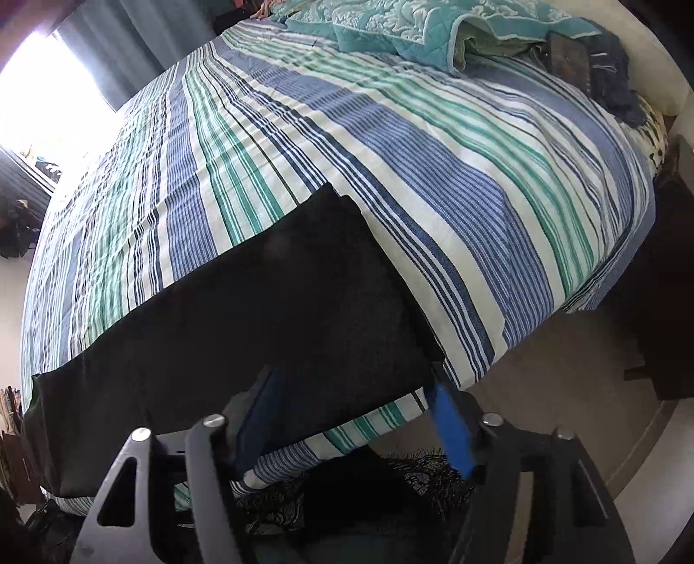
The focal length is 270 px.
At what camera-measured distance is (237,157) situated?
0.241 metres

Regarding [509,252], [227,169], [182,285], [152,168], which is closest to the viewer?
[509,252]

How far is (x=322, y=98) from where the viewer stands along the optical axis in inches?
9.72

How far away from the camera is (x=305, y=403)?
0.138 meters

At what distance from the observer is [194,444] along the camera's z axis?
0.200 ft

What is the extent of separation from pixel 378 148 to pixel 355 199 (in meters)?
0.057

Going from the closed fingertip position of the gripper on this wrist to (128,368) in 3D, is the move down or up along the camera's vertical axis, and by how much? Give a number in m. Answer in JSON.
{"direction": "down", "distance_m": 0.026}

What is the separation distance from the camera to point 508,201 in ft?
0.487

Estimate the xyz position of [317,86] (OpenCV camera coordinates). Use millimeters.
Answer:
(-43, -278, 265)

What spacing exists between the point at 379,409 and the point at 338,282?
80 millimetres

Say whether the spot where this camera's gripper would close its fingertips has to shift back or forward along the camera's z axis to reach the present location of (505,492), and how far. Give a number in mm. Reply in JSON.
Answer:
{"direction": "back", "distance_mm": 85}

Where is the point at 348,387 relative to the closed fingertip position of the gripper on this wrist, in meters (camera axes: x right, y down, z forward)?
(-0.002, 0.009, 0.005)

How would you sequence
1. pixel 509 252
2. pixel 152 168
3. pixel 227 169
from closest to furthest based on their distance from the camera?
pixel 509 252 < pixel 227 169 < pixel 152 168

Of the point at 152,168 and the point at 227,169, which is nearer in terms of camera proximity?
the point at 227,169

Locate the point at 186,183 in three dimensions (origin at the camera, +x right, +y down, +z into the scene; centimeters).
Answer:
(-19.6, -13.9, 25.3)

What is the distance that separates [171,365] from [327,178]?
0.188 meters

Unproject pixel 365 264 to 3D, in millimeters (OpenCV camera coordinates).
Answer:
(8, -20, 147)

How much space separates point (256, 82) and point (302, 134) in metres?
0.267

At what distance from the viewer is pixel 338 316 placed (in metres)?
0.145

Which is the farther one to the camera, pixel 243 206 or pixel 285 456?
pixel 243 206

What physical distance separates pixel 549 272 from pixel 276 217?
20.4 cm

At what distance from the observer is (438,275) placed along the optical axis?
148 mm

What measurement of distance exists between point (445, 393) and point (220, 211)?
22.9 centimetres

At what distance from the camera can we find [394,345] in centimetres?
13.3

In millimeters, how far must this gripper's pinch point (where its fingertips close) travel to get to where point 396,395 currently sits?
25

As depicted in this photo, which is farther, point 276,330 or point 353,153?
point 353,153

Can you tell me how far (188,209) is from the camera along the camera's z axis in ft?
0.755
